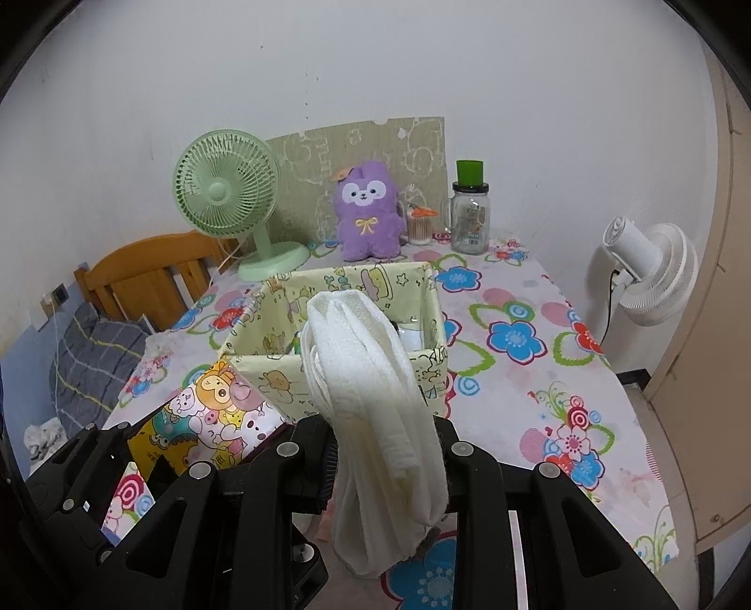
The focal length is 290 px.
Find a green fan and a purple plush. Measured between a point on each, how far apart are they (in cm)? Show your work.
Green fan: pixel (225, 183), depth ~ 40.8 cm
Purple plush: pixel (369, 229), depth ~ 54.2 cm
Offset in the image plane ~ 25.2 cm
Depth offset = 54.2 - 40.8 = 13.4 cm
Total distance = sqrt(offset in the image plane**2 + depth offset**2) = sqrt(25.2**2 + 13.4**2) = 28.5 cm
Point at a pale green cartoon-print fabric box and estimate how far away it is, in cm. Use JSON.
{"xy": [402, 289], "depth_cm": 33.4}
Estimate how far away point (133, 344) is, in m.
0.735
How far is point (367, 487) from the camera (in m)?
0.062
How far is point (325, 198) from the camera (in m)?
0.642
